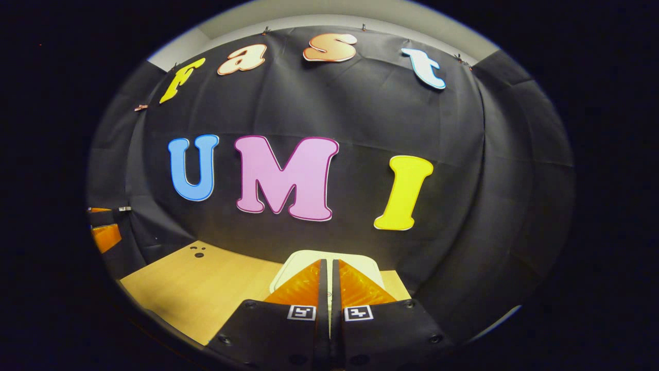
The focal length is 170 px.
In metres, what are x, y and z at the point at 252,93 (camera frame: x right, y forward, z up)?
(-0.284, 0.451, 0.406)

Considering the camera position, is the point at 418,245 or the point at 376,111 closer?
the point at 376,111

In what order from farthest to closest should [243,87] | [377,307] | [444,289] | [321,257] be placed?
[444,289] → [243,87] → [321,257] → [377,307]

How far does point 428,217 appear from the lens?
1.761ft

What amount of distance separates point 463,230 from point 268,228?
2.669ft

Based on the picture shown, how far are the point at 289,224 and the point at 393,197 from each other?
1.234ft

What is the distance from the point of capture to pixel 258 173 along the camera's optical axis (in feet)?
1.682

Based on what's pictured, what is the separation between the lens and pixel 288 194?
52.7cm

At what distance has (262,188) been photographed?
1.727 ft

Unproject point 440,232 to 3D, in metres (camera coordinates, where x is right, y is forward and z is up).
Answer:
(0.459, 0.551, -0.196)

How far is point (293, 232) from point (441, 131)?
0.687 meters

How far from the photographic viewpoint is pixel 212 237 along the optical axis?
65.2 centimetres

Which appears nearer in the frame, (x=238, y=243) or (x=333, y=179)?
(x=333, y=179)

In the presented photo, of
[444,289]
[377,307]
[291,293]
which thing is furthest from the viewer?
[444,289]

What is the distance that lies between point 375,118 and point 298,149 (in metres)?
0.265

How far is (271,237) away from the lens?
601 millimetres

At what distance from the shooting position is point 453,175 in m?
0.485

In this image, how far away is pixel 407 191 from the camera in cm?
50.6

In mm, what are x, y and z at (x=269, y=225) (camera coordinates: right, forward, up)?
(-229, 577, -149)

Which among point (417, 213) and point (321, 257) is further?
point (417, 213)

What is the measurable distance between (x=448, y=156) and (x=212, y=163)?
0.869 meters

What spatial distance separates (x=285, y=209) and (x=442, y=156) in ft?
1.938

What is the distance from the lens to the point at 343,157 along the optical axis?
1.610 ft
